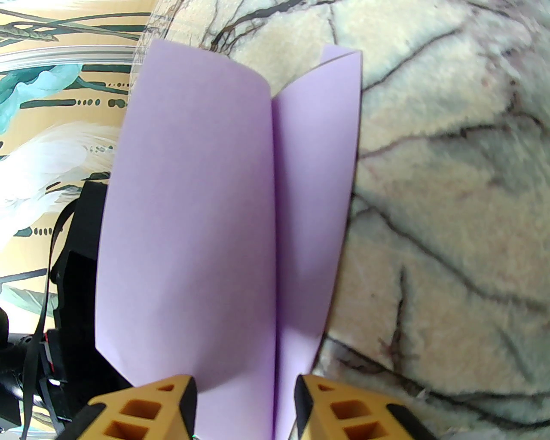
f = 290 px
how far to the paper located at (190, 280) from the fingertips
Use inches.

1.5 in

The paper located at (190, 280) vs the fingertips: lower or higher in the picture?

higher

